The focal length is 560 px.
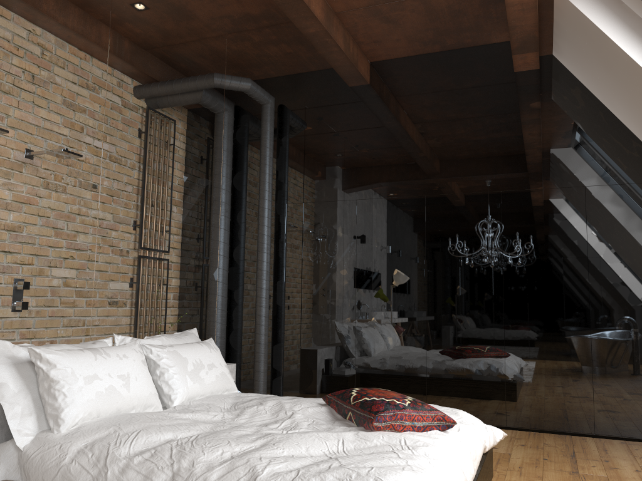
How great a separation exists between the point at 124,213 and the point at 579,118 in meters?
3.71

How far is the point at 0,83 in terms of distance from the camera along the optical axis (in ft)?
9.53

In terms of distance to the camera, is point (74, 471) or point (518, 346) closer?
point (74, 471)

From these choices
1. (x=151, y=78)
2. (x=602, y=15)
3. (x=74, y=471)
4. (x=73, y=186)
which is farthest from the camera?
(x=151, y=78)

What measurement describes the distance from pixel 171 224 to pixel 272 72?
7.57 ft

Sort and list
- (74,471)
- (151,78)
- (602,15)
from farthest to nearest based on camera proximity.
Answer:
1. (151,78)
2. (602,15)
3. (74,471)

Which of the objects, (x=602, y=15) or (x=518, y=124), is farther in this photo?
(x=518, y=124)

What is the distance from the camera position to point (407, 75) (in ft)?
17.3

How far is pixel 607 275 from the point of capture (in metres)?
4.46

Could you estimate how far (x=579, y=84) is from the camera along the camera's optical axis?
4702 millimetres

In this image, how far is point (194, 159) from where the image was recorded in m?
4.50

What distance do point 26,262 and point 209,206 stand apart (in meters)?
1.84

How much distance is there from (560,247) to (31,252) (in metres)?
3.90

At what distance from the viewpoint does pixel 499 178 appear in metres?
4.86

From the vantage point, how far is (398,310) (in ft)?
16.6

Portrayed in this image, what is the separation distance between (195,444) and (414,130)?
3.72 meters

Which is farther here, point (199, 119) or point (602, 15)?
point (199, 119)

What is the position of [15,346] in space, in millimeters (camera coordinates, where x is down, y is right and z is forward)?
(506, -1454, 2646)

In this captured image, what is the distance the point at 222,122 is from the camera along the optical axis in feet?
16.1

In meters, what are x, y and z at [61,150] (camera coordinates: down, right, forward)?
(-0.53, -1.52, 3.26)

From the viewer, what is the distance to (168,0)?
4243 mm

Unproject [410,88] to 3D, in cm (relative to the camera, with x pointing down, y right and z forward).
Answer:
(-144, 85, 526)

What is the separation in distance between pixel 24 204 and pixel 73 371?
1.02m
